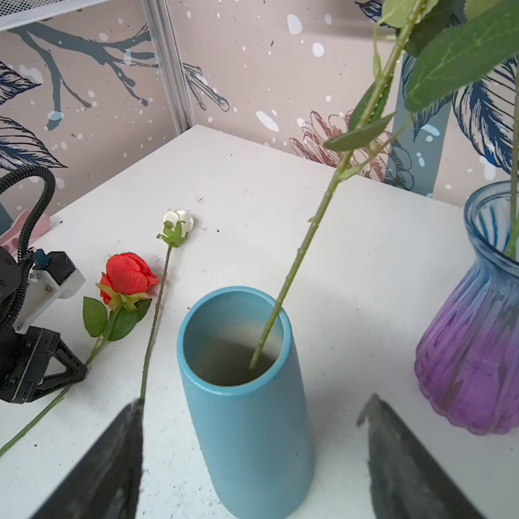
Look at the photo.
In this wrist-cam shot, is the vase seen at 485,345 on the left or the right side of the fingers?
=> Right.
whats the distance to the red rose from the gripper fingers
=> Roughly 17.0 inches.
Depth of the vase seen at 485,345 from the viewer?
=> Roughly 11.5 inches.
